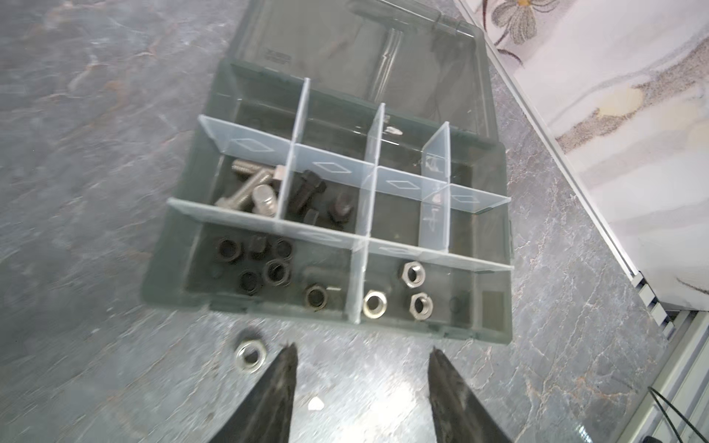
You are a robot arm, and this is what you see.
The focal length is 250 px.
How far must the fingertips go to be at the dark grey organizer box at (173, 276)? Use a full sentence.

The distance from the fingertips to the dark grey organizer box is 7.0 inches.

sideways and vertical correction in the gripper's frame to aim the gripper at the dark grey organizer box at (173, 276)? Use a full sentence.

The sideways and vertical offset from the gripper's axis to the dark grey organizer box at (173, 276) is 5.8 inches to the left and 1.4 inches down.

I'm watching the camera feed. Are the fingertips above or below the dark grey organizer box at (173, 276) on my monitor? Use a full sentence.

The fingertips appear below the dark grey organizer box at (173, 276) in the picture.

